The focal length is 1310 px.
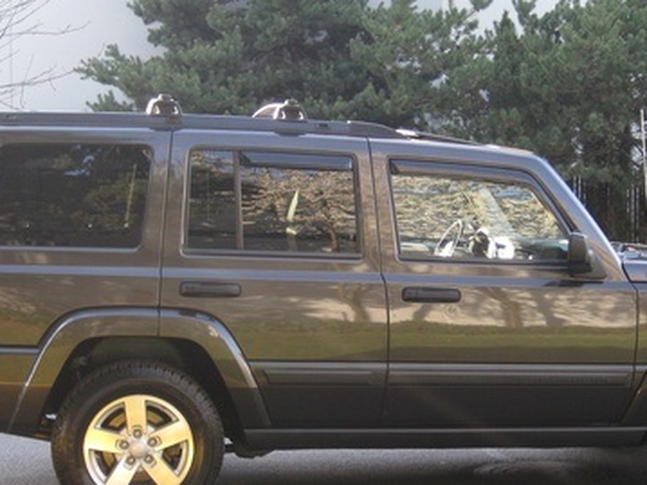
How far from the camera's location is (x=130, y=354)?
6.58 meters

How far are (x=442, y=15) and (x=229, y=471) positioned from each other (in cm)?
1163

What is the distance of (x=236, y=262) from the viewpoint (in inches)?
257

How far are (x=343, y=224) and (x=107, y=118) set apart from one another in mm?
1309

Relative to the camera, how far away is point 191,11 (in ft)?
69.2

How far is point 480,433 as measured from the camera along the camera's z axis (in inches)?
263

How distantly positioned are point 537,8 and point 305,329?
60.5ft

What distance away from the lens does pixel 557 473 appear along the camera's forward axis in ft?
25.9

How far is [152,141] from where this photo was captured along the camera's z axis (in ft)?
21.8

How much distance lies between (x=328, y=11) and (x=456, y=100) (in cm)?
312

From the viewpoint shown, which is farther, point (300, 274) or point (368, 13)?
point (368, 13)

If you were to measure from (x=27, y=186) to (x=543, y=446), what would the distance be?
2.94 m

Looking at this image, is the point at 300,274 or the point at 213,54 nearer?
the point at 300,274

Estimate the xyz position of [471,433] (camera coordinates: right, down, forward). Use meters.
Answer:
(0.76, 0.98, 6.68)

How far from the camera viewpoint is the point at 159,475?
650cm

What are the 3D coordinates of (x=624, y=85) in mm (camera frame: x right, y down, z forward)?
(4036, -2107, 17518)

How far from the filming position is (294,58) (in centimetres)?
2134

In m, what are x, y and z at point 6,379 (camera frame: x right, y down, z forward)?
(-1.52, 0.66, 6.40)

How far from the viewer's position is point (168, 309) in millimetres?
6457

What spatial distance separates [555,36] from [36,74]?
9405 millimetres

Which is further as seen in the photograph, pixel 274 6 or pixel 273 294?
pixel 274 6
